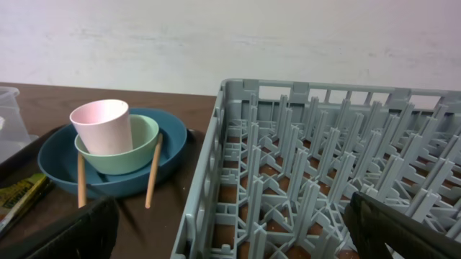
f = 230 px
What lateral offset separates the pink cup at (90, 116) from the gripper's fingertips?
Left: 201 mm
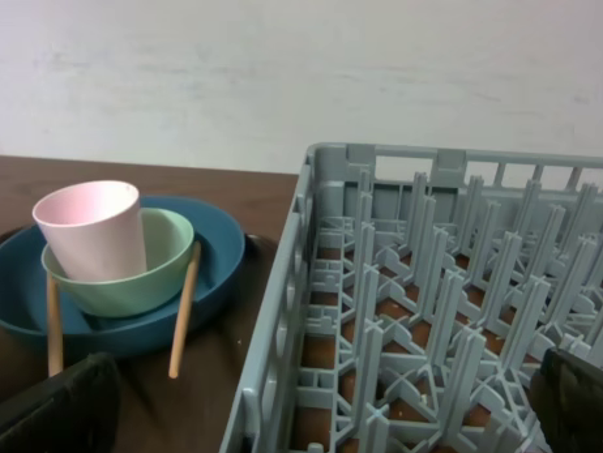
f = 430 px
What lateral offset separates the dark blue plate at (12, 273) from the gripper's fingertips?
Left: 253 mm
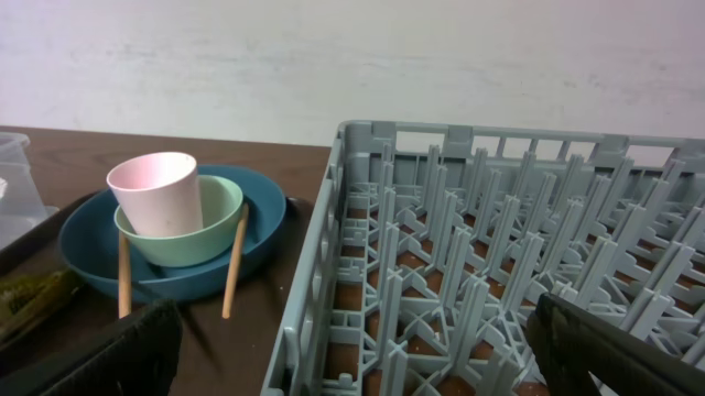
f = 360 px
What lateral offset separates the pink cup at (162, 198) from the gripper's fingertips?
Left: 161 mm
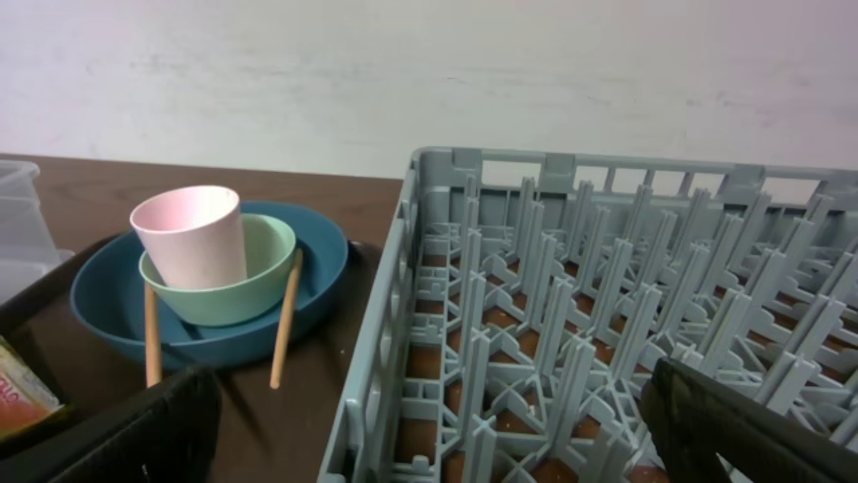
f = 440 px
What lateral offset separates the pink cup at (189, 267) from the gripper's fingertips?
Left: 173 mm
